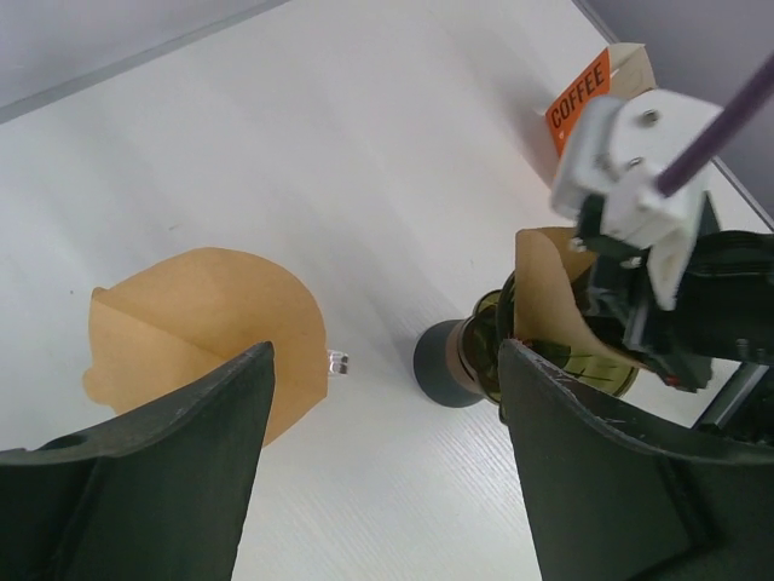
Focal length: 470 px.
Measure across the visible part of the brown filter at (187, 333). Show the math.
True span: about 11.5 cm
Opposite edges: (89, 314), (326, 362)
Span in pixels = sqrt((326 - 89)^2 + (362 - 314)^2) = 242 px
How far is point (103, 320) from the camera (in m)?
0.225
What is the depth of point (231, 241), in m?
0.476
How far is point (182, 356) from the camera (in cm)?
26.2
